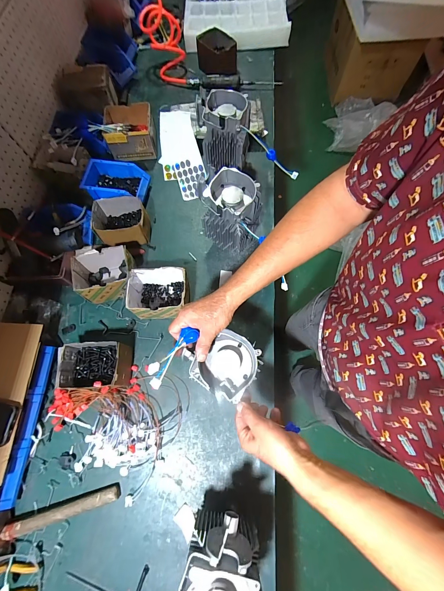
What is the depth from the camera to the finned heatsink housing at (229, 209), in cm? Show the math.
Edges: (229, 167), (229, 251)
True span across the line of sight: about 22.0 cm
Span in pixels = 251 - 167 = 84 px
Focal length: about 260 px
Depth = focal length * true span / span in pixels = 260 * 22.0 / 84 = 68.1 cm
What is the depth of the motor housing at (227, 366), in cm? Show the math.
Edges: (184, 349), (243, 395)
True span across the line of sight: about 14.1 cm
Span in pixels = sqrt((243 - 184)^2 + (395 - 349)^2) = 75 px
Depth = focal length * true span / span in pixels = 260 * 14.1 / 75 = 48.9 cm
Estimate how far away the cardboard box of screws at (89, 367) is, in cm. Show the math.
Edges: (57, 366), (132, 363)
True span across the line of sight: about 18.3 cm
Span in pixels = sqrt((132 - 57)^2 + (366 - 363)^2) = 75 px
Depth = focal length * true span / span in pixels = 260 * 18.3 / 75 = 63.4 cm
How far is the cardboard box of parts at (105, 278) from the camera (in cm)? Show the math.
Edges: (70, 266), (132, 266)
True span across the line of sight: about 17.1 cm
Span in pixels = 132 - 70 = 62 px
Depth = focal length * true span / span in pixels = 260 * 17.1 / 62 = 71.7 cm
